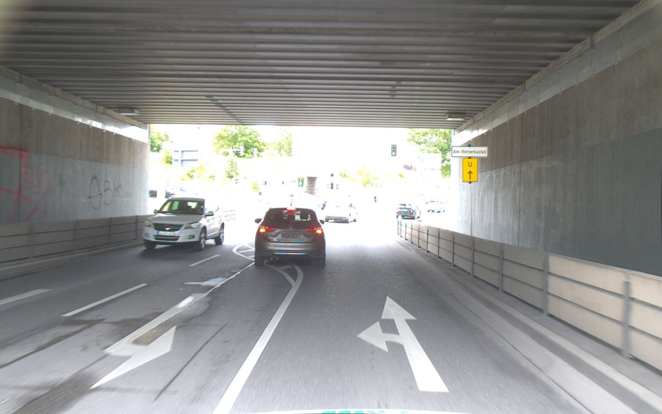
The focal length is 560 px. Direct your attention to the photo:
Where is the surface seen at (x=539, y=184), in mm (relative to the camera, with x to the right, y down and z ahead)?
(5286, -475, 14494)

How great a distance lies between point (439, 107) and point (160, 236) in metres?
10.7

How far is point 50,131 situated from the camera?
17.7 m

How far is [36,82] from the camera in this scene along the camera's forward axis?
16.9 meters

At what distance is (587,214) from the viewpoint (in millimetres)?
11690

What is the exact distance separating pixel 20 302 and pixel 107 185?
14400 mm

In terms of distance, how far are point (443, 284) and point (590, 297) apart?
5119mm

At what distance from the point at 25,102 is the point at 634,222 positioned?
53.0 ft

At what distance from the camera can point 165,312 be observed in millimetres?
7820

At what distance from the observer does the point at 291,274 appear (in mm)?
12449

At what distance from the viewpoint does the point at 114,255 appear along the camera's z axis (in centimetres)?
1530

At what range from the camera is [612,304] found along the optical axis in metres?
5.70

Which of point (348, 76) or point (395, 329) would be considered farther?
point (348, 76)

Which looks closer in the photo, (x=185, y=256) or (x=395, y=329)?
(x=395, y=329)

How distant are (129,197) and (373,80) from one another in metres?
13.3

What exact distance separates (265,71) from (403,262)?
6359 mm

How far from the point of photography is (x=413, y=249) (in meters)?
19.1

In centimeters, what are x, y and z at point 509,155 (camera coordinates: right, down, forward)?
(541, -145, 1746)

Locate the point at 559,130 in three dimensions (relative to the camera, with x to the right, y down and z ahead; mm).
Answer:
(5296, -1644, 13239)

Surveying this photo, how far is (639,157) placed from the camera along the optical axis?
9647mm

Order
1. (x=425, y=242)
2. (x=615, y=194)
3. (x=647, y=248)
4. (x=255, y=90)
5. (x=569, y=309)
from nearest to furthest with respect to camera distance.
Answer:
(x=569, y=309), (x=647, y=248), (x=615, y=194), (x=255, y=90), (x=425, y=242)

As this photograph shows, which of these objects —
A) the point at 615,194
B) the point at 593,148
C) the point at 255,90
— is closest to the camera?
the point at 615,194

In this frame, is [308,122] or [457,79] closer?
[457,79]
